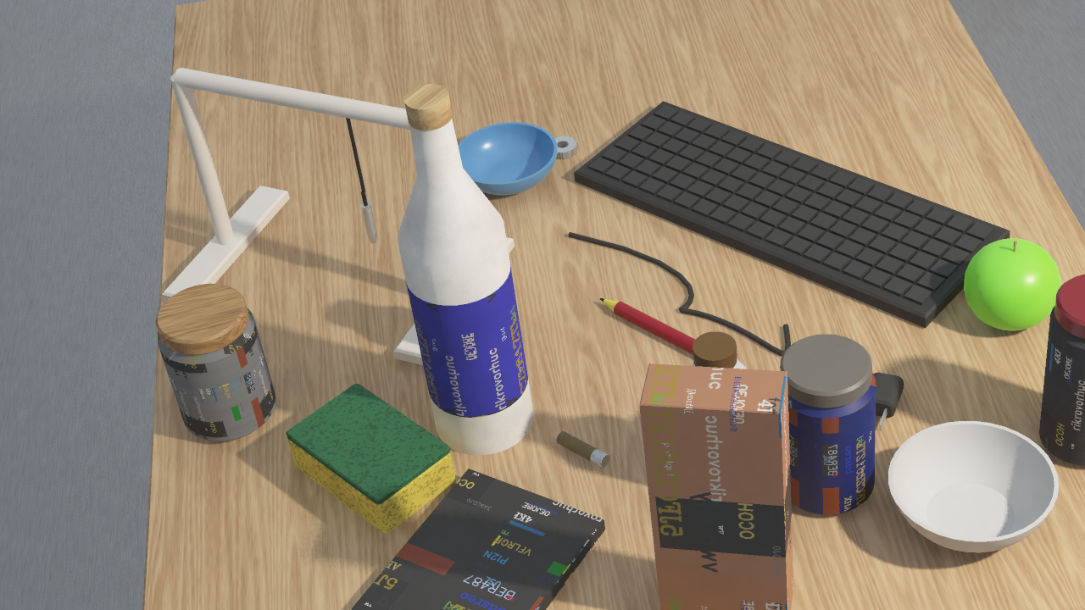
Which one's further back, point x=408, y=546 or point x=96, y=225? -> Point x=96, y=225.
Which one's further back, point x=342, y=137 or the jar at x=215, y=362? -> Point x=342, y=137.
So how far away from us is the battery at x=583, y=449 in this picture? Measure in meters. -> 1.35m.
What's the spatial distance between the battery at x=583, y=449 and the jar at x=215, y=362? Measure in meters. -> 0.28m.
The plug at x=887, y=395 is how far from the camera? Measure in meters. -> 1.35m.
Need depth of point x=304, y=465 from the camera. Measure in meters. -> 1.36m.
